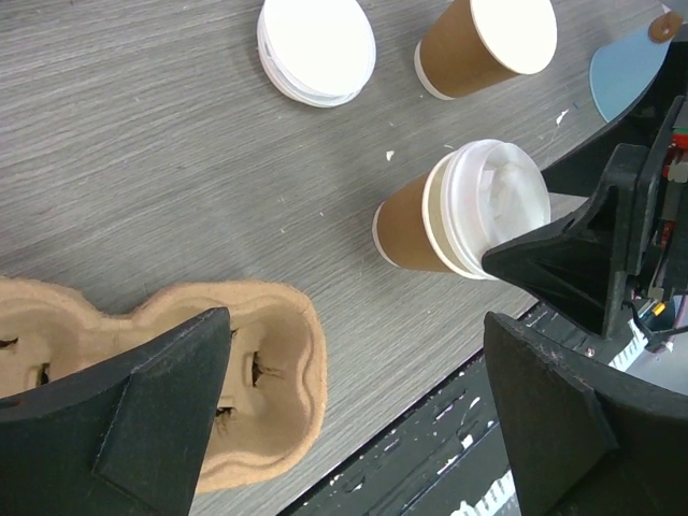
> Compute the distance along the gripper's forward axis from the finger tips to the lid @ column 320, row 38. Report lengths in centimetres. Tell me briefly.
Approximately 25.8 centimetres.
> What distance is the tan pulp cup tray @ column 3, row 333 from the robot's fingertips, in centimetres? Tell me briefly.
The tan pulp cup tray is 18.1 centimetres away.
> What's the sideways correction so the jaws line up with the lid @ column 320, row 38, in centimetres? Tell me briefly.
Something like 2.8 centimetres to the left.
